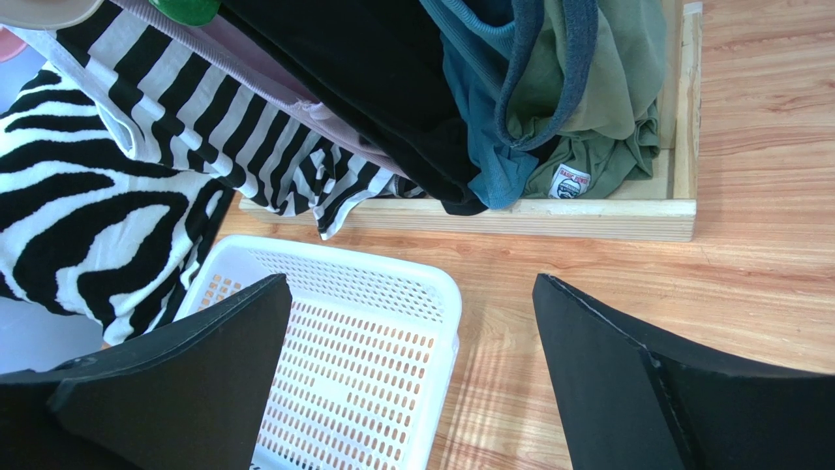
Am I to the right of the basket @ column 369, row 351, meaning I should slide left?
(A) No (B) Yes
(B)
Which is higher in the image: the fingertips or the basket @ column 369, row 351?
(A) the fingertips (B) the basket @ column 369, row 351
(A)
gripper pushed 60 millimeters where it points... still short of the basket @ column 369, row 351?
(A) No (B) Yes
(B)
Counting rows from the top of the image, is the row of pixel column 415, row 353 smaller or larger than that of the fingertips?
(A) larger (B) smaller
(A)
